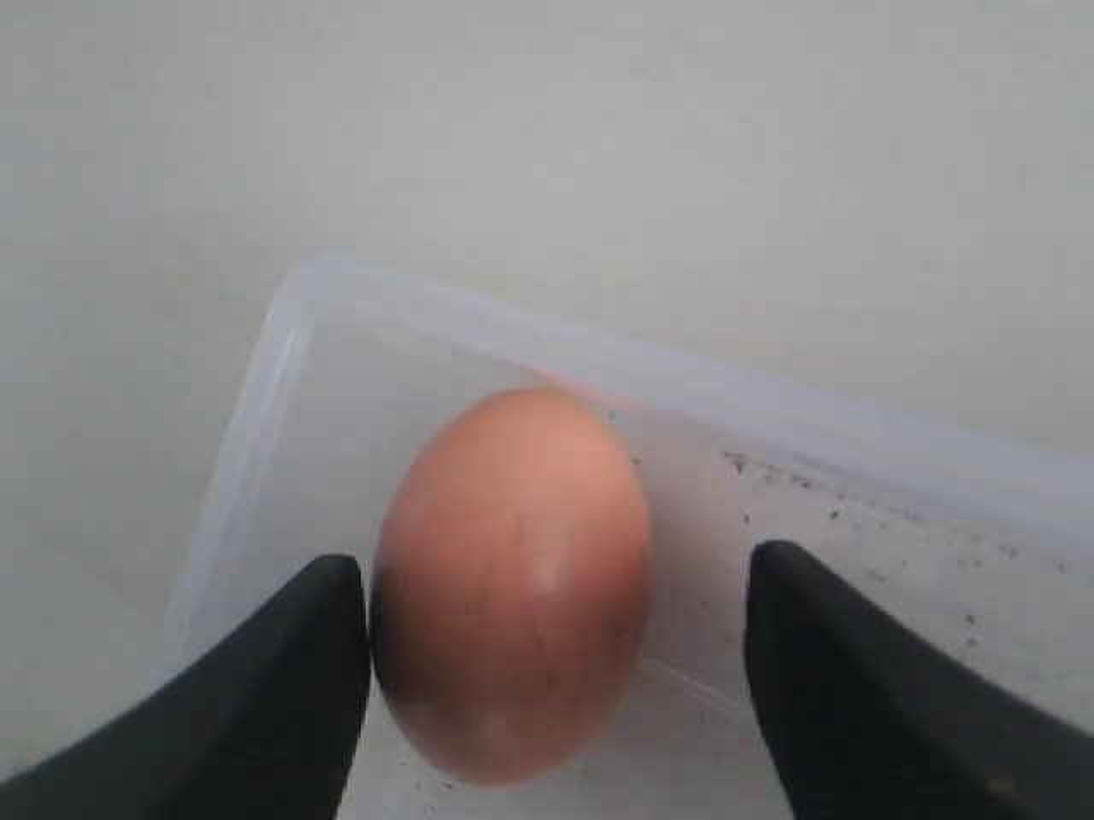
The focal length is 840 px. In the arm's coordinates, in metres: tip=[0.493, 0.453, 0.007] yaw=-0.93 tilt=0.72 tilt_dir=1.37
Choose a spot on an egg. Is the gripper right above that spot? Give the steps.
Egg: at (510, 602)
Going straight down, the gripper lands at: (554, 614)
Offset right in the picture ≈ 0.002 m
Offset up in the picture ≈ 0.003 m
Picture right, in the arm's axes = (cos(yaw), sin(yaw)) = (cos(-0.93), sin(-0.93)) = (0.598, -0.802)
Picture up, in the arm's axes = (-sin(yaw), cos(yaw)) = (0.802, 0.598)
Move = offset right · picture right + offset up · picture up = 0.002 · (0.598, -0.802) + 0.003 · (0.802, 0.598) = (0.004, 0.000) m
Goal = tip + move = (0.493, 0.453) + (0.004, 0.000) = (0.497, 0.453) m
Length of the move = √(0.004² + 0.000²) = 0.004 m
Lined up (within 0.02 m)? 0.004 < 0.02, so yes
